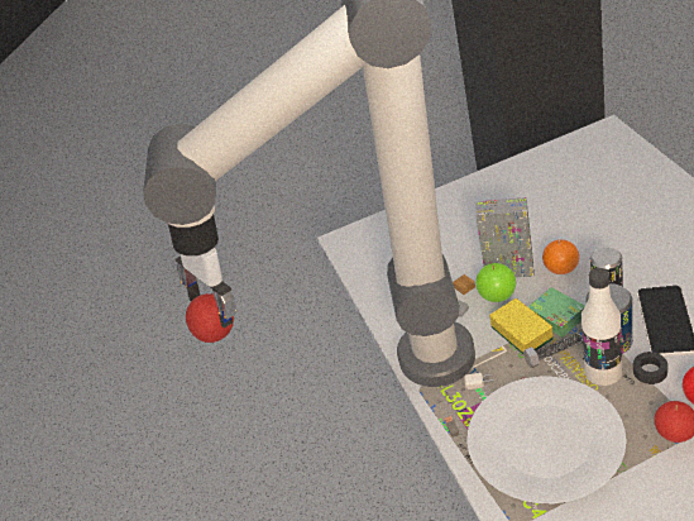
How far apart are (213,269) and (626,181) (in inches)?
37.15

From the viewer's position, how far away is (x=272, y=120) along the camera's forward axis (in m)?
1.260

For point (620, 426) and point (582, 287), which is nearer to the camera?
point (620, 426)

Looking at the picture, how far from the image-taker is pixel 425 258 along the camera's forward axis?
145.0 cm

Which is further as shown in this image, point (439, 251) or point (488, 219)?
point (488, 219)

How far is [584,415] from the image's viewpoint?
4.931ft

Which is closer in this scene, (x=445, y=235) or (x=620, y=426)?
(x=620, y=426)

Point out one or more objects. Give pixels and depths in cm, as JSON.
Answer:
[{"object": "plate", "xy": [546, 439], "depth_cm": 148.7}, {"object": "sponge", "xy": [521, 326], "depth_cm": 163.3}, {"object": "box", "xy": [558, 311], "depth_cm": 164.9}, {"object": "bottle", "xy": [601, 331], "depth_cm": 145.9}]

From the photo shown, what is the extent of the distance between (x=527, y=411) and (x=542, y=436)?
56 millimetres

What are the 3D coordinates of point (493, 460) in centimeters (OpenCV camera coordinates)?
(23.4, 32.1, 147.0)

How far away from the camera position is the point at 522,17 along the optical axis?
261.7 cm

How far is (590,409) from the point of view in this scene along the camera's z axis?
1.505 meters

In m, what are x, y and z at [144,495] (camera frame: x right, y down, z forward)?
(-0.574, 0.666, 2.560)

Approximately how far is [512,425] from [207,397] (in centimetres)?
145.1

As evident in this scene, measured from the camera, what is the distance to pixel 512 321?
64.79 inches

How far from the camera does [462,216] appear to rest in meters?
1.939

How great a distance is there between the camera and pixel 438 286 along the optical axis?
1483 millimetres

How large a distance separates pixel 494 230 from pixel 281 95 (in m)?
0.612
